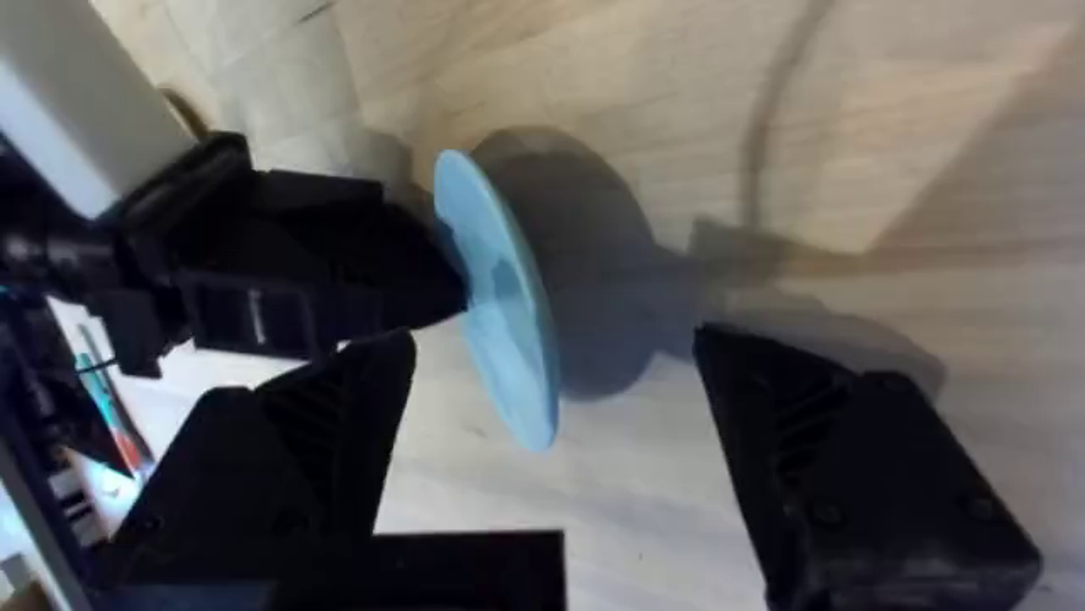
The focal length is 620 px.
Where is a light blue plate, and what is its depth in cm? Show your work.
Pixel: (506, 319)
Edge pixels: (468, 156), (537, 450)
Apparent size = √((537 - 468)² + (450 - 156)²) = 302 px
Actual size ≈ 10.4 cm
Depth = focal length × actual size / apparent size = 620 × 10.4 / 302 = 21.4 cm
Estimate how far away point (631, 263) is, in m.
0.22
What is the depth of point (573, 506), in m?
0.29
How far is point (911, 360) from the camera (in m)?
0.17
